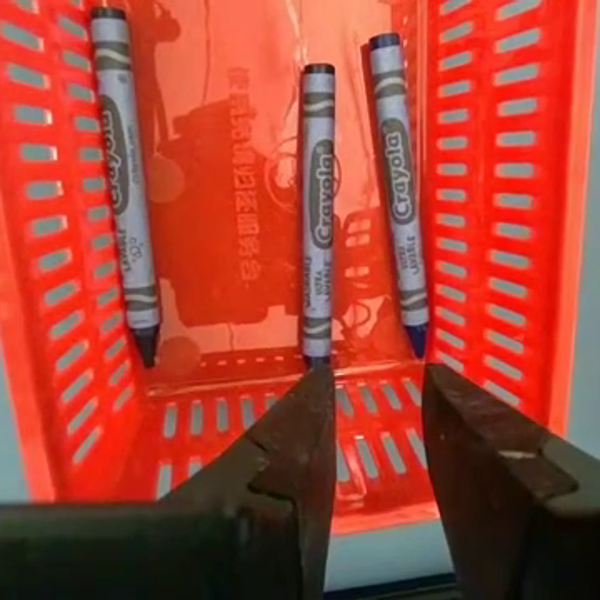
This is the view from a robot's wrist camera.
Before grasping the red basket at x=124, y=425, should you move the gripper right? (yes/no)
no
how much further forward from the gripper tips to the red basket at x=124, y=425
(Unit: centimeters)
2.1
